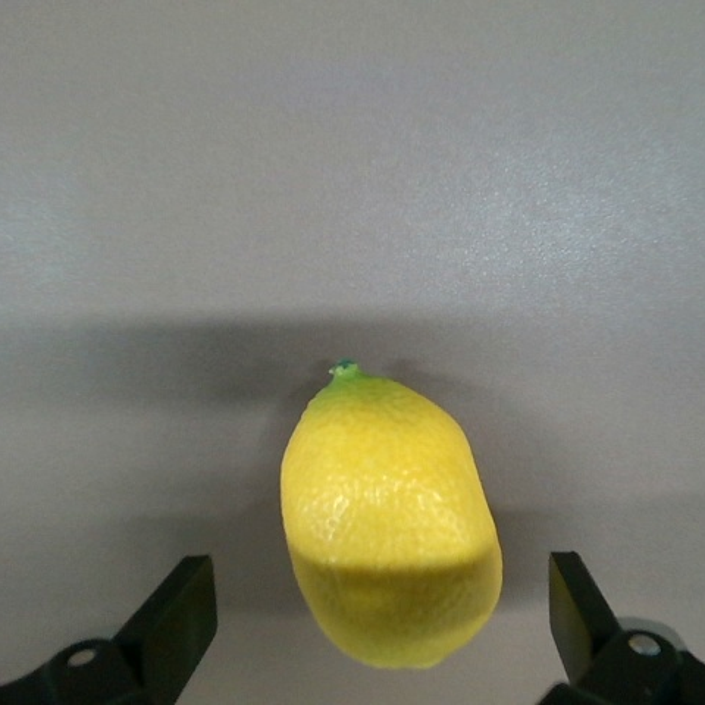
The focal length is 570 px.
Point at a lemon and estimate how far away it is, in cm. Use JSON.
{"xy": [392, 542], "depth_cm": 14.5}
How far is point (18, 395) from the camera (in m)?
0.196
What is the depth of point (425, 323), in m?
0.194
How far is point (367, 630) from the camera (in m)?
0.147
